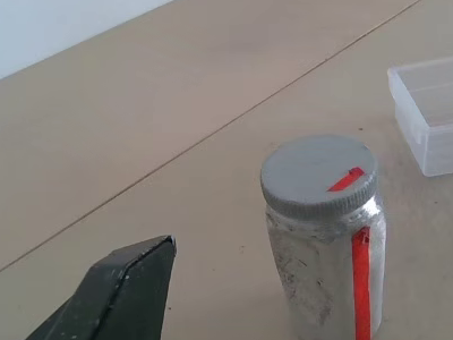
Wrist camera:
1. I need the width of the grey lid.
4.7 cm.
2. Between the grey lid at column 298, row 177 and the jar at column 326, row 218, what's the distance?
2.2 cm.
